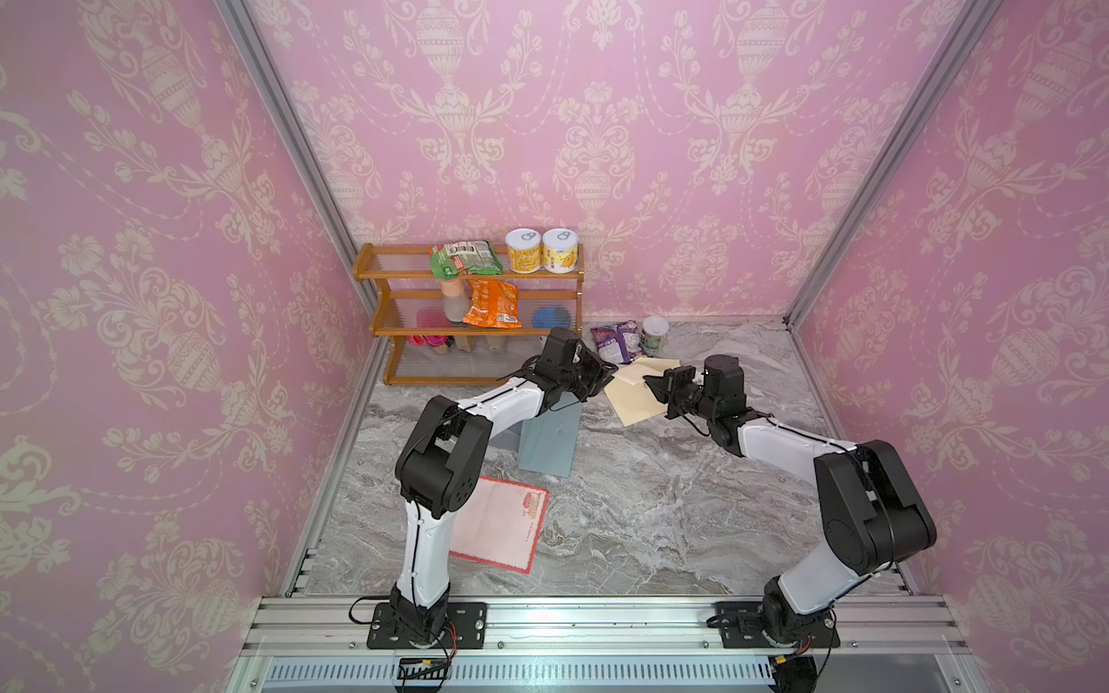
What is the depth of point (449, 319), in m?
1.01
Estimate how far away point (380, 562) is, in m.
0.83
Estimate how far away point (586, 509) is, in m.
0.89
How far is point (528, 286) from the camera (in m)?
1.18
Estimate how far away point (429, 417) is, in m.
0.56
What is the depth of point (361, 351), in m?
1.17
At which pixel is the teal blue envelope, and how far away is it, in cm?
(547, 444), 97.7 cm
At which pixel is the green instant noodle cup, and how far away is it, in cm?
(654, 328), 112.1 cm
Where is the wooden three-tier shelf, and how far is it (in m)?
(423, 290), 1.179 m
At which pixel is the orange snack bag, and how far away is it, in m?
(493, 304), 0.999 m
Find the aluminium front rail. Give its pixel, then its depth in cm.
(669, 628), 76.9 cm
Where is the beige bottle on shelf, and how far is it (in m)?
(457, 302), 0.986 m
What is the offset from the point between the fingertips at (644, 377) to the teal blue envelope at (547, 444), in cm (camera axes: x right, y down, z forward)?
-20.9, 15.5, 5.7
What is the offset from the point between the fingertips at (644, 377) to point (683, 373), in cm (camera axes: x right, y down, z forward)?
5.9, -1.1, -8.8
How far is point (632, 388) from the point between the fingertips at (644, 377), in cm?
14.9
